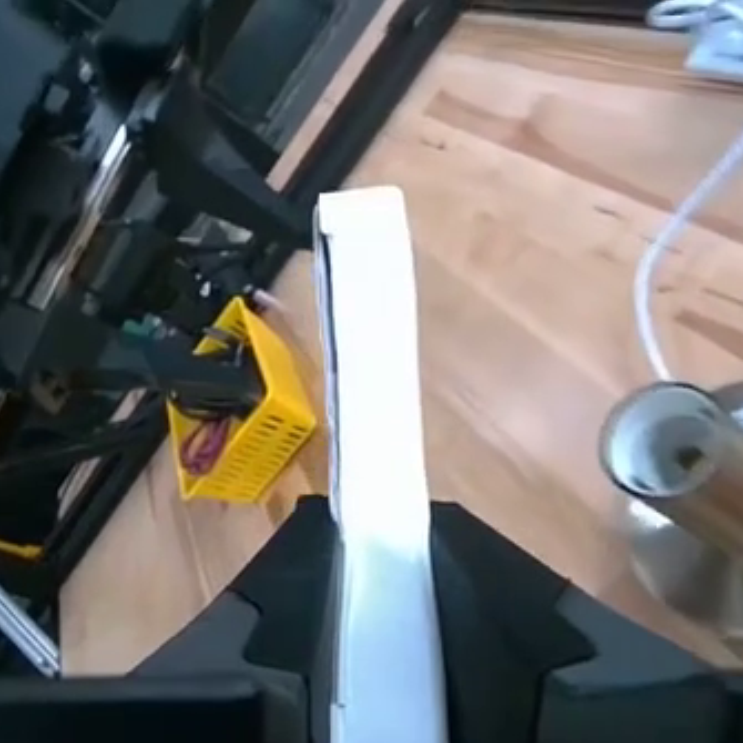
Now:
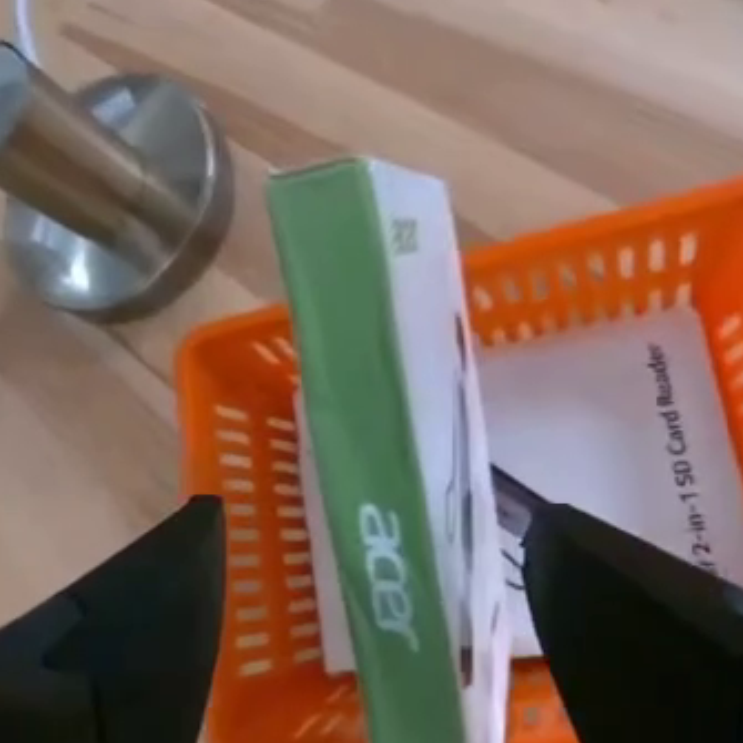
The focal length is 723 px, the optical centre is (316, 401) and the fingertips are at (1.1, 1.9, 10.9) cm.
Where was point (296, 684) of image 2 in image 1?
out of view
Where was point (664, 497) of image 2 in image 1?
out of view
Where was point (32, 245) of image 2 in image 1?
[640, 538]
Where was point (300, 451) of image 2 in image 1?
out of view
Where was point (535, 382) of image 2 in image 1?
out of view
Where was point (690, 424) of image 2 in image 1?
out of view
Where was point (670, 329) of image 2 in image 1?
out of view
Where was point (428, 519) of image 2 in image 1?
out of view
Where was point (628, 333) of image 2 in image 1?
out of view
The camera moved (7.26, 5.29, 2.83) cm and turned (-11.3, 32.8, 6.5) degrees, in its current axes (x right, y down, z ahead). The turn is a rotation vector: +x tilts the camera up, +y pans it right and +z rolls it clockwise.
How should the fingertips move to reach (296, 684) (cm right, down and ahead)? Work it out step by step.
In image 1: out of view, so can't triangulate
Depth by eye ≈ 20.0 cm
Right of the camera = (x - centre x) * depth / focal length = (296 - 316) * 20.0 / 723 = -0.6 cm
Down from the camera = (y - centre y) * depth / focal length = (684 - 401) * 20.0 / 723 = 7.8 cm
Offset = (right, down, depth) - fingertips = (-0.6, 7.8, 20.0) - (1.1, 1.9, 10.9) = (-1.7, 5.9, 9.1) cm
Between the fingers? no
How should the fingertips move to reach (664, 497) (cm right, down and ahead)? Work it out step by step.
In image 1: out of view, so can't triangulate
Depth by eye ≈ 18.3 cm
Right of the camera = (x - centre x) * depth / focal length = (664 - 316) * 18.3 / 723 = 8.8 cm
Down from the camera = (y - centre y) * depth / focal length = (497 - 401) * 18.3 / 723 = 2.4 cm
Offset = (right, down, depth) - fingertips = (8.8, 2.4, 18.3) - (1.1, 1.9, 10.9) = (7.7, 0.5, 7.4) cm
Between the fingers? no
